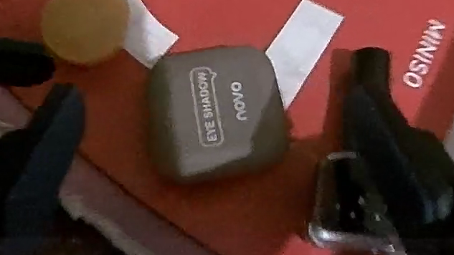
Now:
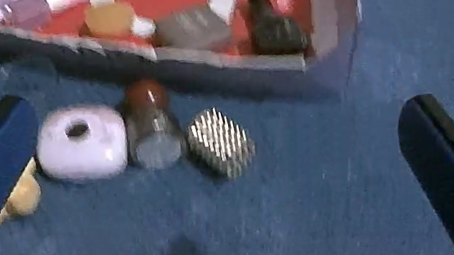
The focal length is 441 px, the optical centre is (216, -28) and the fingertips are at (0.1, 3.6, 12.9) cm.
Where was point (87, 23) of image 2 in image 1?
[43, 28]
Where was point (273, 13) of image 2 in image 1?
[382, 134]
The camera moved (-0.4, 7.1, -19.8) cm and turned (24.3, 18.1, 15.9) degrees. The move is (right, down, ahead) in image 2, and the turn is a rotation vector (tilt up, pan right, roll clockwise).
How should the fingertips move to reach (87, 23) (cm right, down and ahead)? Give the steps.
Same point in image 1: (43, 28)
Lens distortion: large, but it mostly cancels out here
With the camera's turn undone = (43, 28) rotated by (-24.3, -18.1, -15.9) degrees = (-146, 381)
Shift in y = 381 - 23 = 358 px
Pixels from centre = 381 - (-28) = 409 px
Depth = (focal length * move down - pixels from centre * move ahead) / shift = (441 * 7.1 - 409 * (-19.8)) / 358 = (3131.1 - (-8098.2)) / 358 = 11229.3 / 358 = 31.4 cm
Right of the camera ≈ -9.5 cm
Down from the camera ≈ 3.7 cm
From the fingertips = (right, down, depth) - fingertips = (-9.5, 3.7, 31.4) - (0.1, 3.6, 12.9) = (-9.6, 0.1, 18.5) cm
Is that point where the fingertips would close? no
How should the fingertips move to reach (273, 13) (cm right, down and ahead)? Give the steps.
Same point in image 1: (382, 134)
Lens distortion: large, but it mostly cancels out here
With the camera's turn undone = (382, 134) rotated by (-24.3, -18.1, -15.9) degrees = (330, 323)
Shift in y = 323 - 13 = 310 px
Pixels from centre = 323 - (-28) = 351 px
Depth = (focal length * move down - pixels from centre * move ahead) / shift = (441 * 7.1 - 351 * (-19.8)) / 310 = (3131.1 - (-6949.8)) / 310 = 10080.9 / 310 = 32.5 cm
Right of the camera = (x - centre x) * depth / focal length = (273 - 216) * 32.5 / 441 = 4.2 cm
Down from the camera = (y - centre y) * depth / focal length = (13 - (-28)) * 32.5 / 441 = 3.0 cm
From the fingertips = (right, down, depth) - fingertips = (4.2, 3.0, 32.5) - (0.1, 3.6, 12.9) = (4.1, -0.6, 19.6) cm
Is that point where the fingertips would close? no
